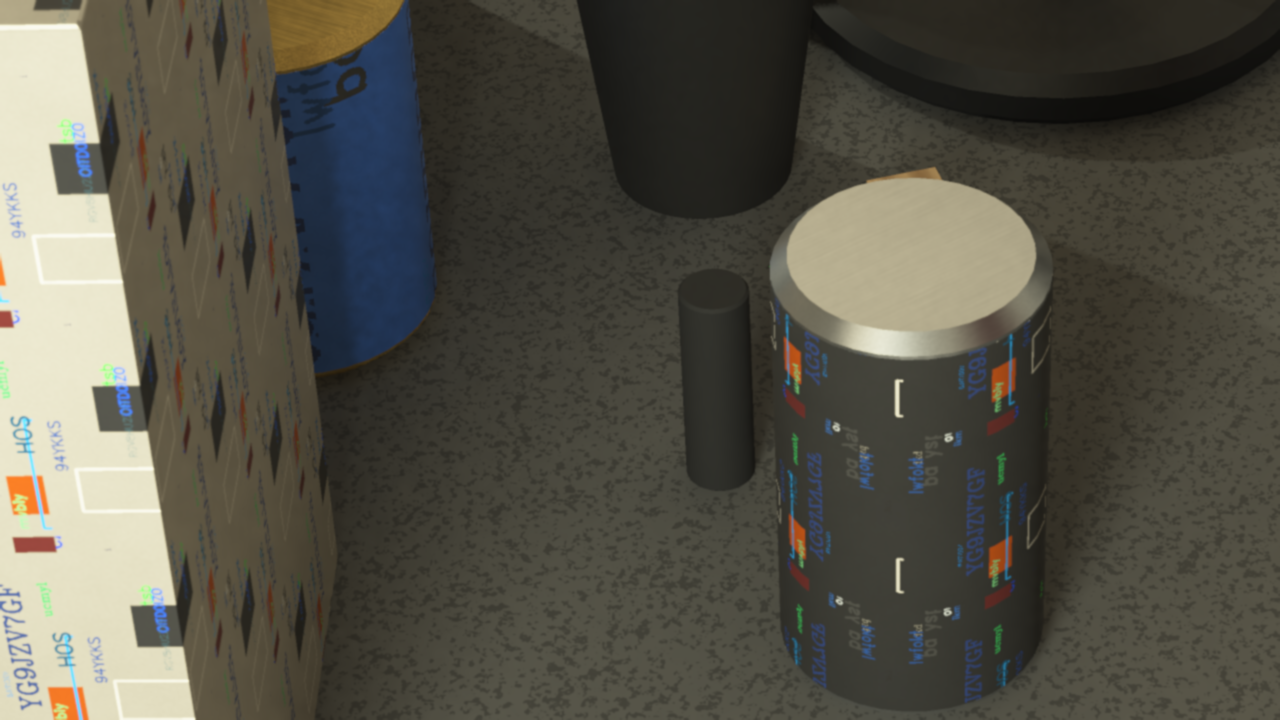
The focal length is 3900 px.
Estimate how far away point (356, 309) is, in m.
1.06
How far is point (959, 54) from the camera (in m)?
1.15
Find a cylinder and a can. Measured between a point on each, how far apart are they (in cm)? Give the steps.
Cylinder: pixel (717, 379), depth ≈ 100.5 cm
Can: pixel (911, 442), depth ≈ 90.1 cm
Difference in the image plane ≈ 4.5 cm
Depth difference = 100.5 − 90.1 = 10.4 cm
Total distance = √(difference in the image plane² + depth difference²) = √(4.5² + 10.4²) = 11.3 cm
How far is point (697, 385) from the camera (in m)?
1.01
